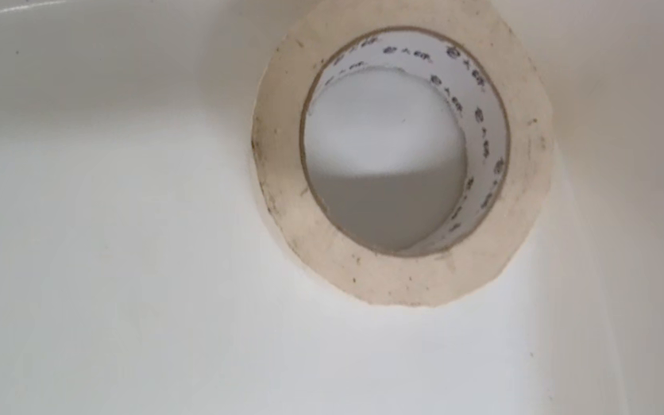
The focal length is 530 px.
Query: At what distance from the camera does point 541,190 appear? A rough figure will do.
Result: About 21 cm.
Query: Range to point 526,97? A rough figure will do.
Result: Estimated at 21 cm.
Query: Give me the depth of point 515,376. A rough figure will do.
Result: Depth: 24 cm.
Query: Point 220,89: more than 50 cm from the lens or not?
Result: no
